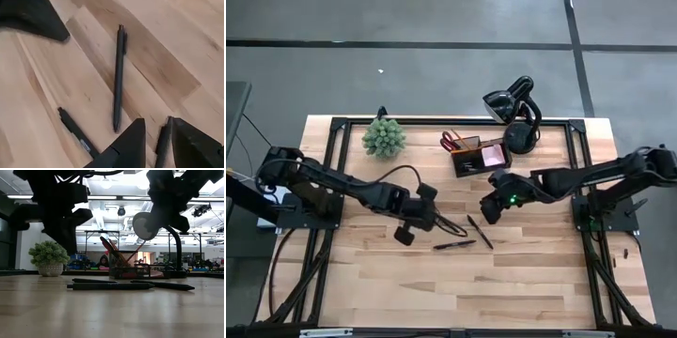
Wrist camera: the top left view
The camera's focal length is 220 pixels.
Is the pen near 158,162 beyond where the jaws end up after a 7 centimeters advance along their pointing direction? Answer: Yep.
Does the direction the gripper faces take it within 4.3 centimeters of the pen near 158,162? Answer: Nope.
